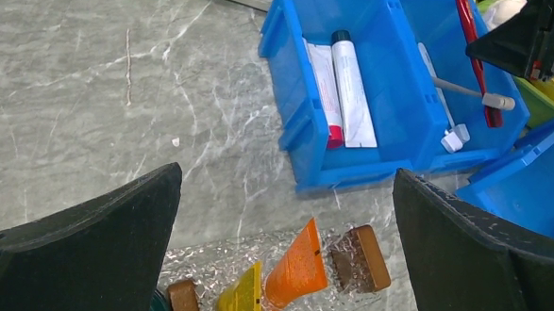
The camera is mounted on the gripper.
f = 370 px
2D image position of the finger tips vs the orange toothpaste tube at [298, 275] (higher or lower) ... higher
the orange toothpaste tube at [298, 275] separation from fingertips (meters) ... 0.14
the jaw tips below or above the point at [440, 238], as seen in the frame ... above
